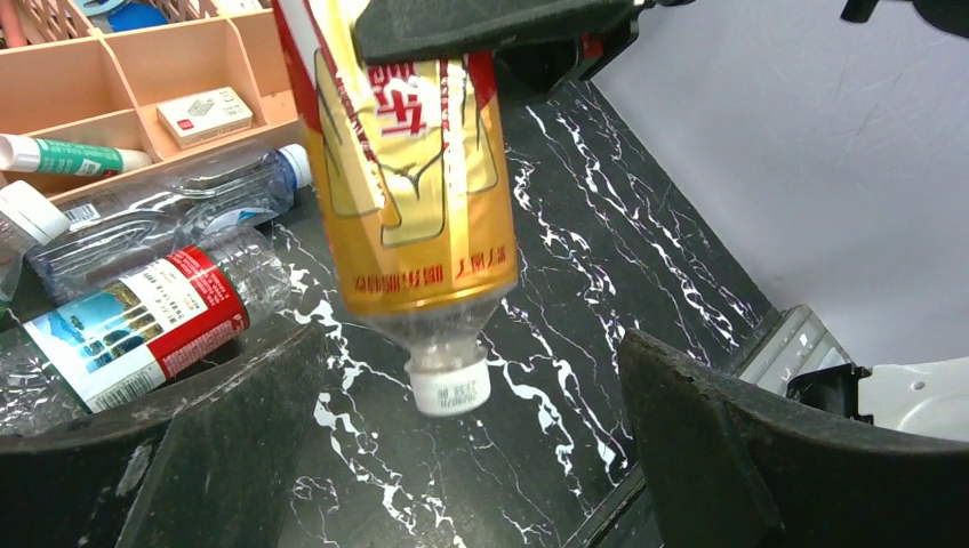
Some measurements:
The side offset from the fingertips to the bottle at pixel (86, 359) works out to 18.9 centimeters left.
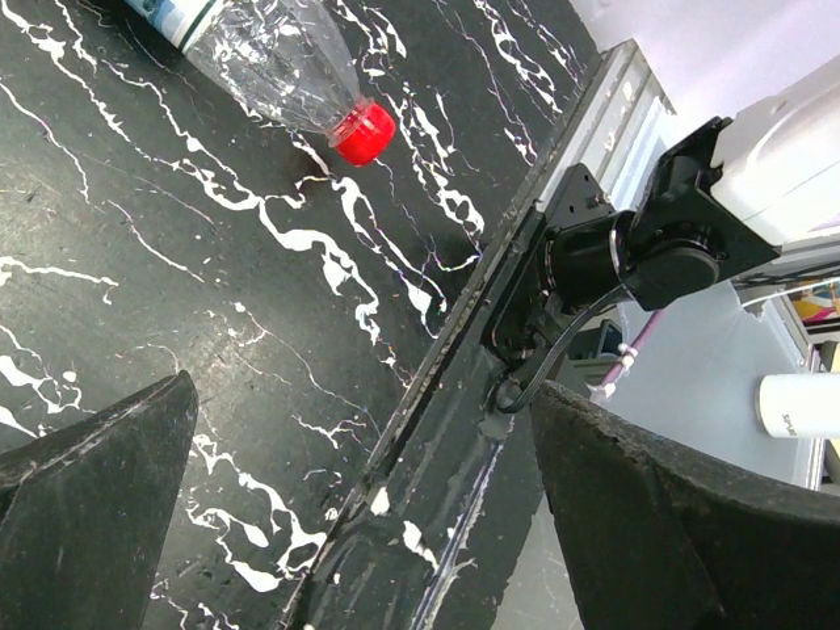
The side offset from the fingertips to the bottle at pixel (264, 45) works out to 4.5 centimeters left.
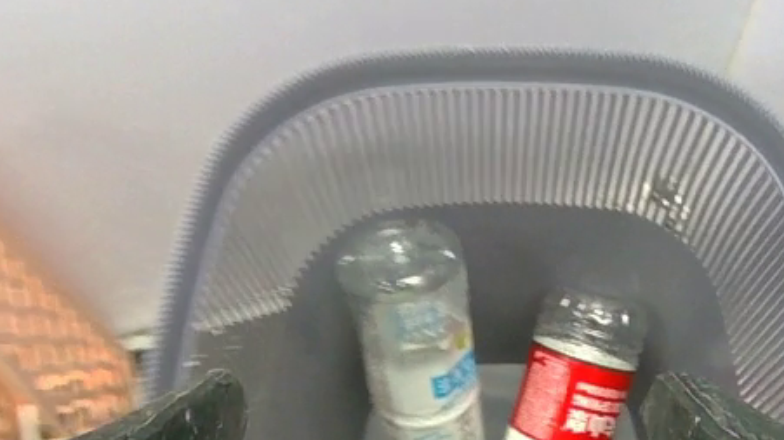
The side offset from the fingertips to the bottle at pixel (591, 326) works out to 7.1 centimeters right.
